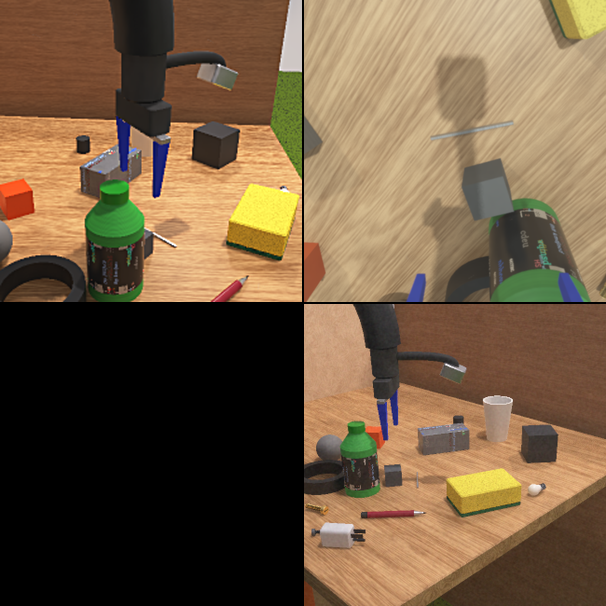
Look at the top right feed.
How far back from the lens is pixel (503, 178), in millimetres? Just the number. 190
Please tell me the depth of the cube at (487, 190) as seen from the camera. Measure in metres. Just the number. 0.20
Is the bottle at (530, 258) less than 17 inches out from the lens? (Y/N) Y
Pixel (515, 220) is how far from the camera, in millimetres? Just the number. 207
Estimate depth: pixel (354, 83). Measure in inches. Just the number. 8
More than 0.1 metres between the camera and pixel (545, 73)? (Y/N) Y
